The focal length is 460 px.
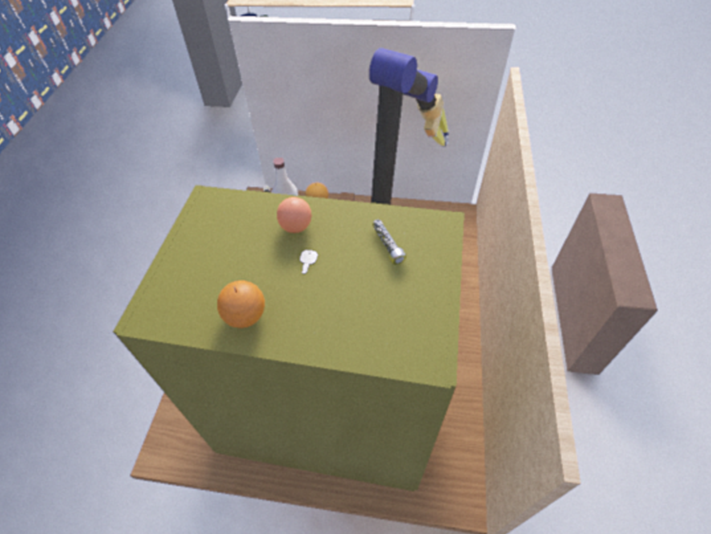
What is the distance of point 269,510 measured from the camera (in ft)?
5.635

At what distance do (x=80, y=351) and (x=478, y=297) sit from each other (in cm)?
187.0

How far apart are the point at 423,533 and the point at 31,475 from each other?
155.6 centimetres

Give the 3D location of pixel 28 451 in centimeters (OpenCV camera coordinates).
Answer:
(-135.2, 76.1, 186.2)

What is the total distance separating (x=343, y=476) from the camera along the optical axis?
103.3 centimetres

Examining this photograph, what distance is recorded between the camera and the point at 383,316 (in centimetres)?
65.9

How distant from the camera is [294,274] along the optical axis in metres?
0.708

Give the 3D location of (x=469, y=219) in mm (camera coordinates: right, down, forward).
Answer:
(376, -157, 1541)

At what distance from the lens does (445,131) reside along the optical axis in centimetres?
142.6

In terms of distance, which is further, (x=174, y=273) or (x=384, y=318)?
(x=174, y=273)

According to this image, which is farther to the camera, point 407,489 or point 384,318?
point 407,489

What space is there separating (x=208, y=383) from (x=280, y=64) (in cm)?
112.8

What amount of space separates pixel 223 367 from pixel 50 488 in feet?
5.435

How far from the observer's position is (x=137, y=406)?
197.7cm

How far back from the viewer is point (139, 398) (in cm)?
200.0

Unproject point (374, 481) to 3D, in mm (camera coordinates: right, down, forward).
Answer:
(41, 476, 1021)

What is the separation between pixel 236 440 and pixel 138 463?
0.297m

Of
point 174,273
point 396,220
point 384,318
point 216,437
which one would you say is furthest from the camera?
point 216,437

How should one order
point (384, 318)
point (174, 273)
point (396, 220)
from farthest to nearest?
point (396, 220) → point (174, 273) → point (384, 318)

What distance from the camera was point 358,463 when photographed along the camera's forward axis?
0.930 metres

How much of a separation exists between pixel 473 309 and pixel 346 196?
0.570 meters

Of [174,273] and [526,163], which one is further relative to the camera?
[526,163]

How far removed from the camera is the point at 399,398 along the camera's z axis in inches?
25.33
